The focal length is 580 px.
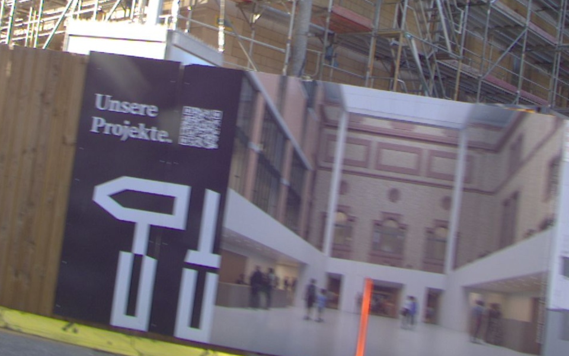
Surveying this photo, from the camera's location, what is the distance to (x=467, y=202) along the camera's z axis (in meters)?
4.44

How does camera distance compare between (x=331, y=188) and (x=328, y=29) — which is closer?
(x=331, y=188)

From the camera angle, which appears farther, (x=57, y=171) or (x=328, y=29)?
(x=328, y=29)

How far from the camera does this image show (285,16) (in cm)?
1223

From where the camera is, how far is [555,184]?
178 inches

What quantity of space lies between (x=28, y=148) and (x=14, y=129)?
7.7 inches

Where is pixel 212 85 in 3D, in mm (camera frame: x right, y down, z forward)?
(-542, -664, 4319)

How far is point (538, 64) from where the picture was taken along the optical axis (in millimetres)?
23295

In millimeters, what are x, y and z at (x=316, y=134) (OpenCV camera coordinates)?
(227, -313, 4352)

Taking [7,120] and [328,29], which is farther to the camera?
[328,29]

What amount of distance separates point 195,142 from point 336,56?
34.3ft

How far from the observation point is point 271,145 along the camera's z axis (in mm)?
4335

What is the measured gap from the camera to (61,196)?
4373 millimetres

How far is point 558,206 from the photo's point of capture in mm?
4545

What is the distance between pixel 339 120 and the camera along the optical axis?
4368 millimetres

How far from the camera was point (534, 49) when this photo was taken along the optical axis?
794 inches

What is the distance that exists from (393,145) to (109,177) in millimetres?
2130

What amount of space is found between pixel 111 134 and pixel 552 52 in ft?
61.4

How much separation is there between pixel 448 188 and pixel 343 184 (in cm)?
79

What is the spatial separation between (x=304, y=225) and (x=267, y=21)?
910 centimetres

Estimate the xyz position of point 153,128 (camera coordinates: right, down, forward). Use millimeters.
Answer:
(-995, -361, 4347)
